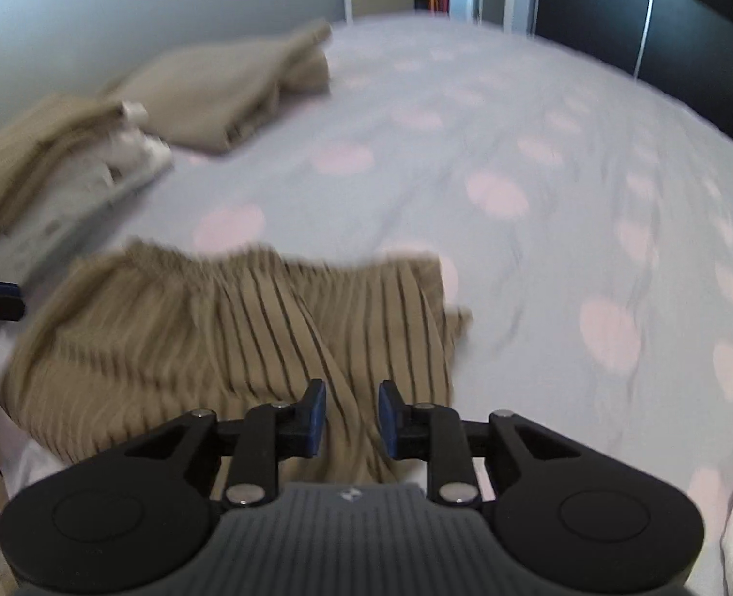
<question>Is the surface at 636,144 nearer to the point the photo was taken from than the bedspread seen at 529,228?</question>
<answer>No</answer>
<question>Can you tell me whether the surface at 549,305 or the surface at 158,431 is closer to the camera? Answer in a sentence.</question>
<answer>Comparing the surface at 549,305 and the surface at 158,431, the smaller distance from the camera belongs to the surface at 158,431.</answer>
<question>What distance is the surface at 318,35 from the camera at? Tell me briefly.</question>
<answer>The surface at 318,35 sits 44.3 centimeters from the camera.</answer>
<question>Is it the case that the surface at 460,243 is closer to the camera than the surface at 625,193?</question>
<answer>Yes</answer>
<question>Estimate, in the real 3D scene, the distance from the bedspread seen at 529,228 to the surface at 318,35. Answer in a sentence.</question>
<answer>The distance separating the bedspread seen at 529,228 and the surface at 318,35 is roughly 42.7 centimeters.</answer>
